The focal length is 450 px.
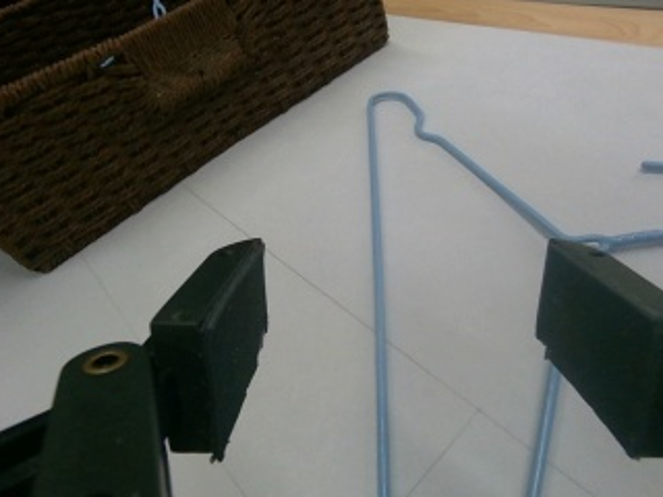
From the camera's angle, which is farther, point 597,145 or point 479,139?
point 479,139

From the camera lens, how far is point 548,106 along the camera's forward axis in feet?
0.99

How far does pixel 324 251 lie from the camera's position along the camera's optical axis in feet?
0.90

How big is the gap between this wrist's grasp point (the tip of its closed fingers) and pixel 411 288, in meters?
0.13

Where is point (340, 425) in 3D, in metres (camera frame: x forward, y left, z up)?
(0.199, -0.004, -0.078)

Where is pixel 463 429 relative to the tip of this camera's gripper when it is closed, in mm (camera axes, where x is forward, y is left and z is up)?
(70, -38, -68)

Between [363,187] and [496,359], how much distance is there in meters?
0.15

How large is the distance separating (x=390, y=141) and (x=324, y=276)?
0.414 feet

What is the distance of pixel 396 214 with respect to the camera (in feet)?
0.91

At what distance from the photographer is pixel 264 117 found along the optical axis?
396 millimetres

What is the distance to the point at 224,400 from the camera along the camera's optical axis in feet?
0.25

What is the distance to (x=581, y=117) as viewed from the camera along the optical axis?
11.20 inches

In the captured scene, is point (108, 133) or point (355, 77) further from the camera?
point (355, 77)

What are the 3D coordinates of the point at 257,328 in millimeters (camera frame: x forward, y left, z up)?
(94, 15, -16)

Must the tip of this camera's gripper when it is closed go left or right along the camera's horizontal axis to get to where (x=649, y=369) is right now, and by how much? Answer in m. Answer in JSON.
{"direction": "right", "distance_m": 0.032}

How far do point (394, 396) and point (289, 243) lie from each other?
12.5 cm

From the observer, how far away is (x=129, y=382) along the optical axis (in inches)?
2.54

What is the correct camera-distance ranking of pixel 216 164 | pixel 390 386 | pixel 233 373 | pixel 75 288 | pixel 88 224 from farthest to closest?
1. pixel 216 164
2. pixel 88 224
3. pixel 75 288
4. pixel 390 386
5. pixel 233 373

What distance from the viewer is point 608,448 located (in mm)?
159

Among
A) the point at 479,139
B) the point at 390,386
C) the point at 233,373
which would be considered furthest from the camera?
the point at 479,139

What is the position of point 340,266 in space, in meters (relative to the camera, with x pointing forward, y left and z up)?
(0.263, -0.006, -0.010)

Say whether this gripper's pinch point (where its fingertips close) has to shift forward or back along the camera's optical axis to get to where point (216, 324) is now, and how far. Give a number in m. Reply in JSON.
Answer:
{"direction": "back", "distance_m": 0.039}

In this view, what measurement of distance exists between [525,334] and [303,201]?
0.17 m

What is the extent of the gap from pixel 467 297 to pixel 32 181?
0.29 metres

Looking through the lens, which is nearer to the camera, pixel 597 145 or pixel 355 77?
pixel 597 145

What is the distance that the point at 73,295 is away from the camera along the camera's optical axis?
12.61 inches

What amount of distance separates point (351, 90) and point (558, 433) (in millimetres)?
320
